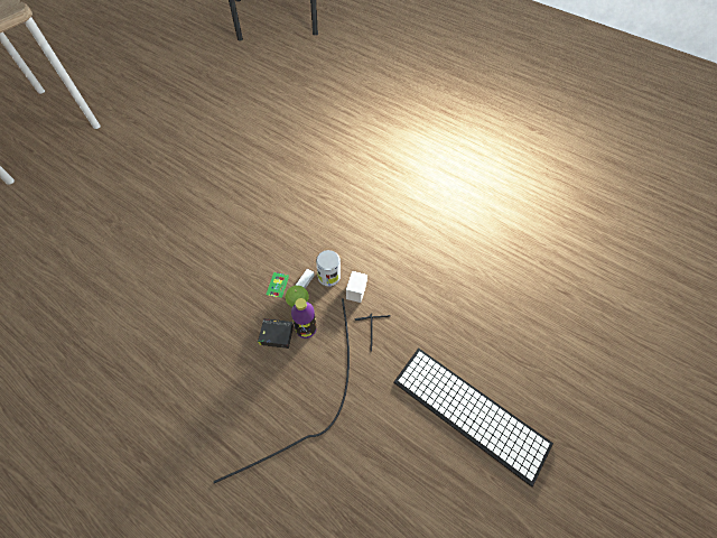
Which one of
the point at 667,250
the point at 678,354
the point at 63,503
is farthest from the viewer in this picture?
the point at 667,250

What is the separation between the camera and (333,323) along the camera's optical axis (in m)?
1.257

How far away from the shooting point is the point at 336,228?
1446mm

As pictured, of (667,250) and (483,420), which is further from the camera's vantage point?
(667,250)

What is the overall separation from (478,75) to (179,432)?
1924 mm

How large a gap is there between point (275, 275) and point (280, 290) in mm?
63

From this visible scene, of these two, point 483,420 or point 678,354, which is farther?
point 678,354

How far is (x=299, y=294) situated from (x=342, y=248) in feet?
0.843

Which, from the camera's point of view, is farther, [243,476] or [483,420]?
[483,420]

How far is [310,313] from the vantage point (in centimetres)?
112.7

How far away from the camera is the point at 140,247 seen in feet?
4.529

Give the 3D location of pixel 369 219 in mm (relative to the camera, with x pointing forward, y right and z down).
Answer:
(1471, 39, -182)

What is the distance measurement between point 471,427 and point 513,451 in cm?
11.9

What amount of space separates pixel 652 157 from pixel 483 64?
0.870 meters

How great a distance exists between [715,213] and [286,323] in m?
1.647

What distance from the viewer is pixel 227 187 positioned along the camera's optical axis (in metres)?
1.528

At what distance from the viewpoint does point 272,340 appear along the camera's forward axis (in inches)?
46.81

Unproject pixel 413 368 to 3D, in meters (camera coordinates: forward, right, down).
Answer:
(1.174, 0.161, 0.288)

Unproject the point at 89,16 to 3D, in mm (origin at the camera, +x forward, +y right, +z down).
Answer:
(2101, -1401, -1314)

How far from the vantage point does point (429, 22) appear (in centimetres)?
216.4

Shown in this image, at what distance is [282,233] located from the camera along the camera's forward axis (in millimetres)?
1427

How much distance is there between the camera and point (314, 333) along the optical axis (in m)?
1.231

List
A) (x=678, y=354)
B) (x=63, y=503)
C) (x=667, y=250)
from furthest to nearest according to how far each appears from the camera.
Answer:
(x=667, y=250), (x=678, y=354), (x=63, y=503)
